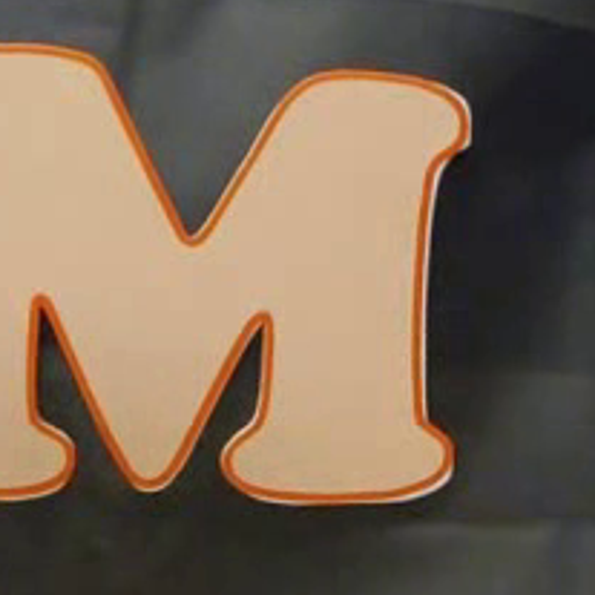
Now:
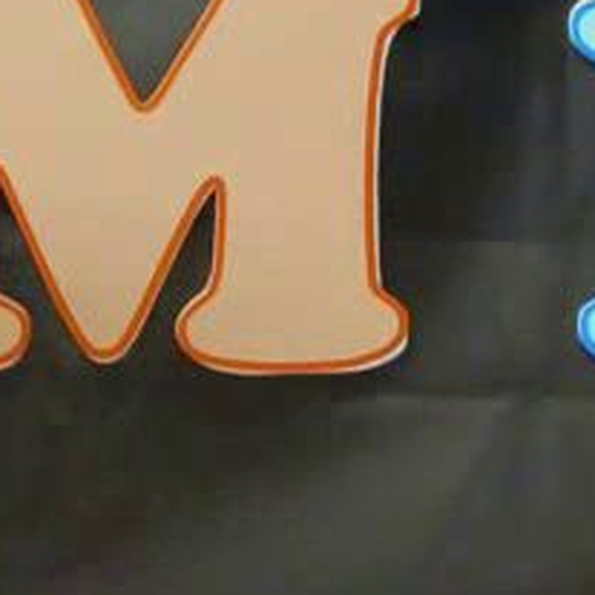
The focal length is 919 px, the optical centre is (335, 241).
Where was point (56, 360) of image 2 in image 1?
[100, 488]
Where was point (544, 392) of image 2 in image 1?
[587, 520]
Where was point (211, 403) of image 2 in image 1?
[254, 530]
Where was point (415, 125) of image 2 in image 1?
[463, 258]
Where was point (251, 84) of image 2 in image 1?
[299, 219]
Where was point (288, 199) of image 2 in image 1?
[335, 334]
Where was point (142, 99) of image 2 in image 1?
[189, 232]
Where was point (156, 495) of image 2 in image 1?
out of view
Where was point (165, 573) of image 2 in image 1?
out of view
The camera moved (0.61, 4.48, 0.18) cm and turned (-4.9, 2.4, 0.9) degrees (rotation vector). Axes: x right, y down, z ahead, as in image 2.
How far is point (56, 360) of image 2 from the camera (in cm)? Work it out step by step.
Match in image 1: (100, 488)
Lens distortion: too large to triangulate
Estimated depth ≈ 54.8 cm
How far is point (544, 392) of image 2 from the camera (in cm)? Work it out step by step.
Match in image 1: (587, 520)
Lens distortion: too large to triangulate
Estimated depth ≈ 59.0 cm
